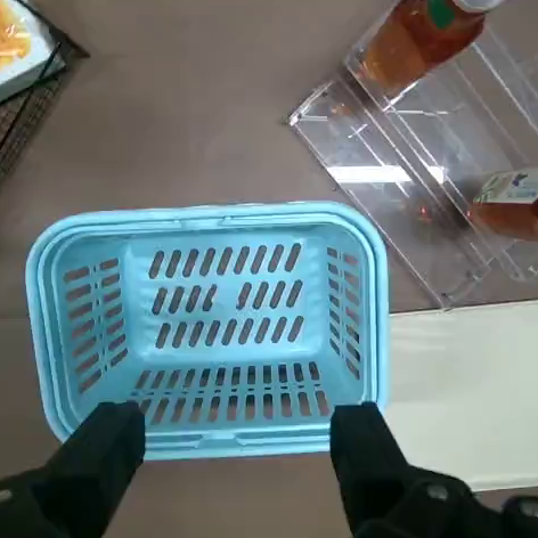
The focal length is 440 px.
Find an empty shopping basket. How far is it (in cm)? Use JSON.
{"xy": [206, 327], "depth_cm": 57.8}
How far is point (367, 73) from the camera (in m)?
0.453
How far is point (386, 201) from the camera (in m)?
0.556
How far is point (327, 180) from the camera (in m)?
0.553
